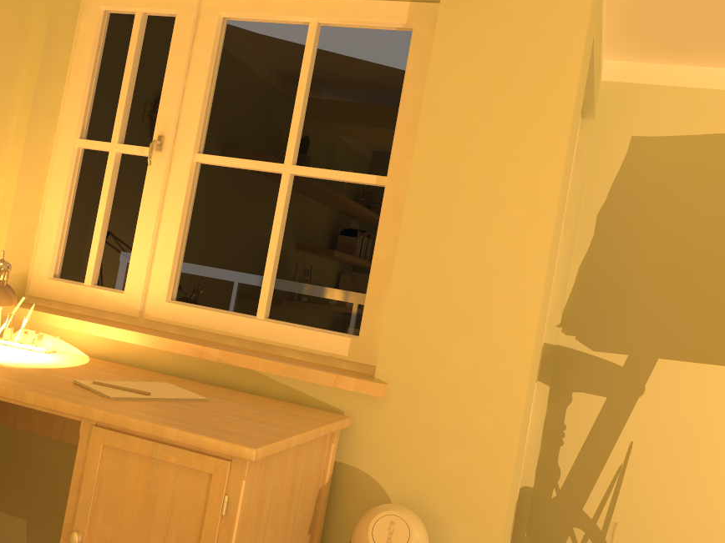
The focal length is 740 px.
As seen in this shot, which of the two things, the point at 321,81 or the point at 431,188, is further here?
the point at 321,81

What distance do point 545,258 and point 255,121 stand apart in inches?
45.7

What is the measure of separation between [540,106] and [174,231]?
4.44 ft

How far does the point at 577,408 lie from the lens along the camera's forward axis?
11.3 feet

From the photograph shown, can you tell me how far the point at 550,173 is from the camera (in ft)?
7.15

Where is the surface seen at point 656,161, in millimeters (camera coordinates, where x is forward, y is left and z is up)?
(3417, -1366, 512)

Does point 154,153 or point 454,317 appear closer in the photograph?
point 454,317

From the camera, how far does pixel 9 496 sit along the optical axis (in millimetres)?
2657

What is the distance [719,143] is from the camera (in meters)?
3.34

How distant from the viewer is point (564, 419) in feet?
11.3

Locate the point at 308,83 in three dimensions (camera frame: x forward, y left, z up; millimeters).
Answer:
(2610, 190, 662)

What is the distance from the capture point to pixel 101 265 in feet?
9.20

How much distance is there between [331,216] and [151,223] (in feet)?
2.26

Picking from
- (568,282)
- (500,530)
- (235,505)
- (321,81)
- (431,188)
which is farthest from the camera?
(568,282)

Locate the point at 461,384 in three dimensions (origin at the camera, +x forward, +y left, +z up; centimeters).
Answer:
(221, -30, -34)

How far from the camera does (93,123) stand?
287 centimetres

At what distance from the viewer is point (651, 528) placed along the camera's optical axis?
3.30 m

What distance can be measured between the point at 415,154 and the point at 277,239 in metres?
0.59

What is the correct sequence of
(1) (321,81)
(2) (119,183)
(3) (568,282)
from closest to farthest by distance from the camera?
(1) (321,81) < (2) (119,183) < (3) (568,282)

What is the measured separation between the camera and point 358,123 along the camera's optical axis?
2.54 m

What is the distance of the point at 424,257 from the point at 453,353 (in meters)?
0.31

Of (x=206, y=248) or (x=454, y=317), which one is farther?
(x=206, y=248)

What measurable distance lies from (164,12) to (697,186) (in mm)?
2412
